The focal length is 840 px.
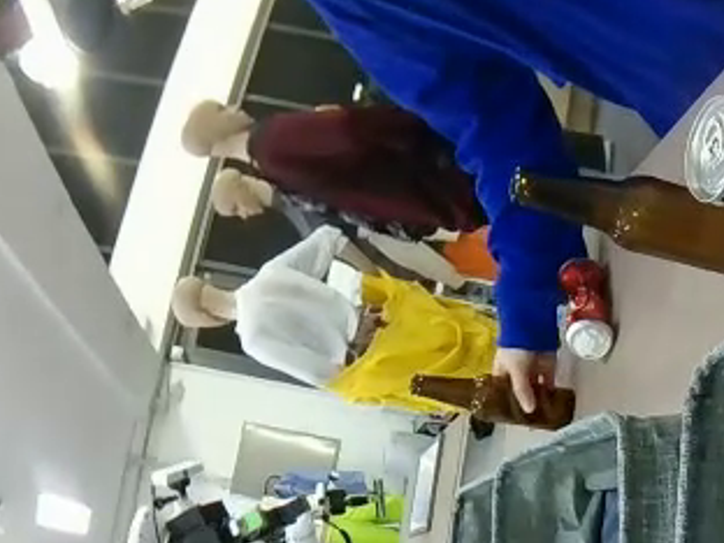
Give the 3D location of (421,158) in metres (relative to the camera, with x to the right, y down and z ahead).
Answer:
(0.152, -0.301, 2.234)

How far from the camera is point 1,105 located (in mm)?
3255

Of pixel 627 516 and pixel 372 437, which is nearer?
pixel 627 516

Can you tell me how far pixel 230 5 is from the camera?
17.441 feet

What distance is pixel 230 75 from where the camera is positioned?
5.366m

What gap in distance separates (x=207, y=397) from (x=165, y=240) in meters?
1.078

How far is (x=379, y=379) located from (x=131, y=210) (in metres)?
3.029

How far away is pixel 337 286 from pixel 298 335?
0.788 ft

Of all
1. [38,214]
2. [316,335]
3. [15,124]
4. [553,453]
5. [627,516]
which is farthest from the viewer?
[38,214]

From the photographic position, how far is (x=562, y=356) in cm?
103.9

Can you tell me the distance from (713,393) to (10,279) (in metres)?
3.595

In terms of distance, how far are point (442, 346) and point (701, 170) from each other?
242.6cm

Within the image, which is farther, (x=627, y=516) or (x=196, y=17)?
(x=196, y=17)

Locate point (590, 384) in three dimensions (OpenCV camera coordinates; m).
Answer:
(0.255, 0.124, 0.913)

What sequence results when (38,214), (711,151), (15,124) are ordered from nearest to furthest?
(711,151) < (15,124) < (38,214)

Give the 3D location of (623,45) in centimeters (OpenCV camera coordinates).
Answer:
(23.9, -22.1, 75.6)

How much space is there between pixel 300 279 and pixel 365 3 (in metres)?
2.035

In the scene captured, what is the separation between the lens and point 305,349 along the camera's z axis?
8.992 feet

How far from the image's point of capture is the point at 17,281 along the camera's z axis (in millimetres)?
3618

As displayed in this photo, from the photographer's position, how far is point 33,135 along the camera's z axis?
3622 millimetres

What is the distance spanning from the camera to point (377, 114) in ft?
7.216

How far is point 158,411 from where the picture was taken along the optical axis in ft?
18.009

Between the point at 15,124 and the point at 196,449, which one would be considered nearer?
the point at 15,124
